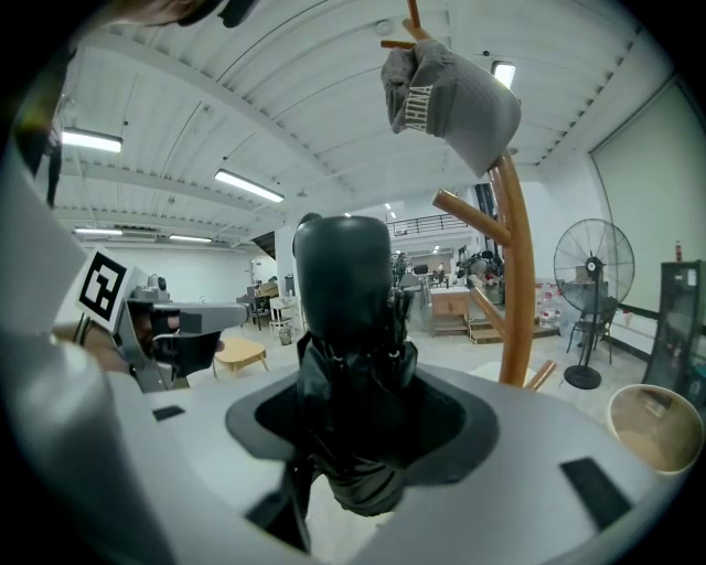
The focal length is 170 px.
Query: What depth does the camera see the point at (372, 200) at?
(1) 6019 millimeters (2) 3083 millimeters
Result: 2
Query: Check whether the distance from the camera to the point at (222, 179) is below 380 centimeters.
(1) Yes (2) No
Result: 1
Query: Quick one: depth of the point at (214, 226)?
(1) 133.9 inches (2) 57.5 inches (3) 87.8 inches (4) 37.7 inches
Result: 1
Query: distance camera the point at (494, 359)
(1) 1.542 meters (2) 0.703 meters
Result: 1
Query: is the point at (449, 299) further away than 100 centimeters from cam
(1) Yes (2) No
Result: 1
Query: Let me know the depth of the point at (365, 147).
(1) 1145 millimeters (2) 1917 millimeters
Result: 2
